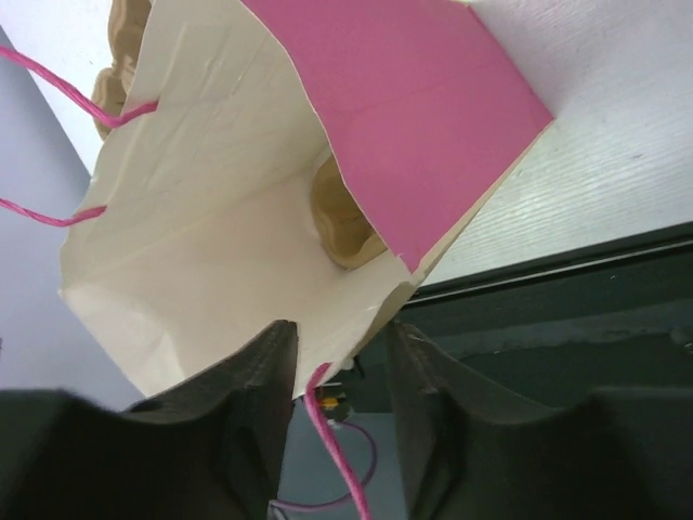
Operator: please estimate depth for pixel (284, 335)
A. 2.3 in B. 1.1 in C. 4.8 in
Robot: C
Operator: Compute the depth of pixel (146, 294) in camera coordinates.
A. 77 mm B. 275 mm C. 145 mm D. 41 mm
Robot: B
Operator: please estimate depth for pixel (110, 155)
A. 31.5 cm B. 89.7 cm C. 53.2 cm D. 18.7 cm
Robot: D
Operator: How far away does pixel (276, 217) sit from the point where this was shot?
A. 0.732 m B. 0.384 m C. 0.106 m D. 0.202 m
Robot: B
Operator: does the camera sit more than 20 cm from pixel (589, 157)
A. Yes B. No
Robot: A
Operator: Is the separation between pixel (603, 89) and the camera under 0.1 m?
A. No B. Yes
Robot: A
